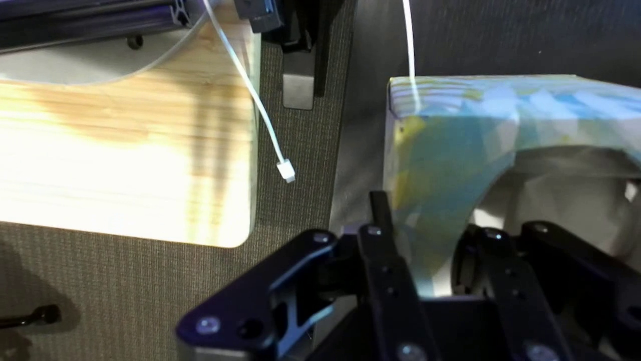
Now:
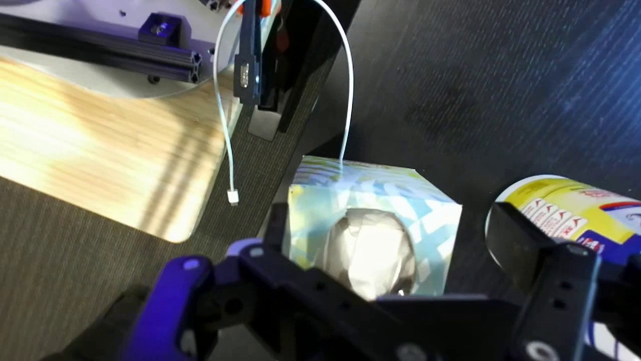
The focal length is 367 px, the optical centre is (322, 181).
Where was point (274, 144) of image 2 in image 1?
[315, 112]
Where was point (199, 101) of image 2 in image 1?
[202, 55]
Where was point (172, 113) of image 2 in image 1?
[175, 82]
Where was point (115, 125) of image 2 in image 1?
[114, 122]
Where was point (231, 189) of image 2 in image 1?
[281, 162]
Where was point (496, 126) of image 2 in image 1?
out of view
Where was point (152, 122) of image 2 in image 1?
[155, 103]
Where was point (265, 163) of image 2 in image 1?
[312, 136]
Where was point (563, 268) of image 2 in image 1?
on the gripper
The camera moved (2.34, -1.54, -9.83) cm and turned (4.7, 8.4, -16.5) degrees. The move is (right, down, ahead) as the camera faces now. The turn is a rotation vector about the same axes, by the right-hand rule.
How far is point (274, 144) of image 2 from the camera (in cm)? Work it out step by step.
In image 1: (315, 112)
Lens distortion: small
With the camera's turn undone = (315, 112) rotated by (-4.7, -8.4, 16.5) degrees = (277, 135)
Shift in y = 135 − 144 = -9 px, too small to triangulate
Depth by eye ≈ 111.5 cm
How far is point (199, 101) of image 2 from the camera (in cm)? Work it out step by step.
In image 1: (202, 55)
Lens distortion: small
With the camera's turn undone = (202, 55) rotated by (-4.7, -8.4, 16.5) degrees = (183, 45)
Shift in y = 45 − 101 = -56 px
Pixels from centre = 45 − 181 = -136 px
Depth = (focal length × move down − pixels from centre × move ahead) ÷ shift = (367 × (-1.54) − (-136) × (-9.83)) ÷ (-56) = (-565.18 − 1336.88) ÷ (-56) = -1902.06 ÷ (-56) = 34.0 cm
